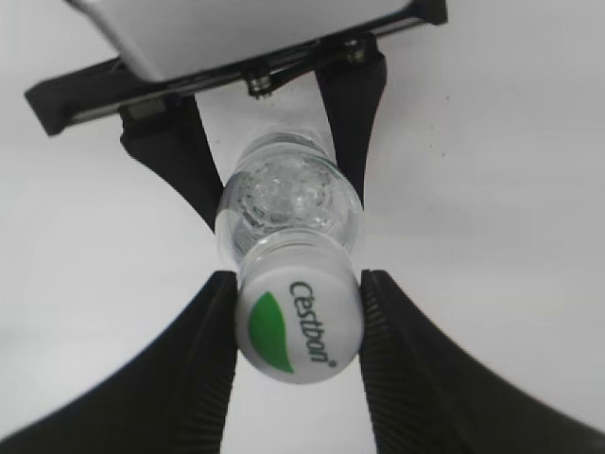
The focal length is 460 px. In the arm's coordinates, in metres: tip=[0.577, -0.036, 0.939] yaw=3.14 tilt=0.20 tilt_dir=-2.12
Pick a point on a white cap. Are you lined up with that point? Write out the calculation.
White cap: pixel (299, 312)
Where the gripper would land: (300, 306)
Error right in the image ≈ -0.002 m
Error up in the image ≈ 0.007 m
Image right, in the arm's axes = (cos(yaw), sin(yaw)) = (cos(3.14), sin(3.14)) = (-1.000, 0.002)
Image up, in the arm's axes = (-sin(yaw), cos(yaw)) = (-0.002, -1.000)
Move = error right × image right + error up × image up = -0.002 × (-1.000, 0.002) + 0.007 × (-0.002, -1.000) = (0.002, -0.007) m
Target = tip + move = (0.577, -0.036) + (0.002, -0.007) = (0.579, -0.043) m
Length of the move = √(0.002² + (-0.007)²) = 0.007 m
Lined up (within 0.02 m)? 0.007 < 0.02, so yes
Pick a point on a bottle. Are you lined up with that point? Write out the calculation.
Bottle: pixel (288, 219)
Where the gripper would land: (300, 306)
Error right in the image ≈ 0.001 m
Error up in the image ≈ 0.013 m
Image right, in the arm's axes = (cos(yaw), sin(yaw)) = (cos(3.14), sin(3.14)) = (-1.000, 0.002)
Image up, in the arm's axes = (-sin(yaw), cos(yaw)) = (-0.002, -1.000)
Move = error right × image right + error up × image up = 0.001 × (-1.000, 0.002) + 0.013 × (-0.002, -1.000) = (-0.001, -0.013) m
Target = tip + move = (0.577, -0.036) + (-0.001, -0.013) = (0.576, -0.049) m
Length of the move = √((-0.001)² + (-0.013)²) = 0.013 m
Lined up (within 0.02 m)? 0.013 < 0.02, so yes
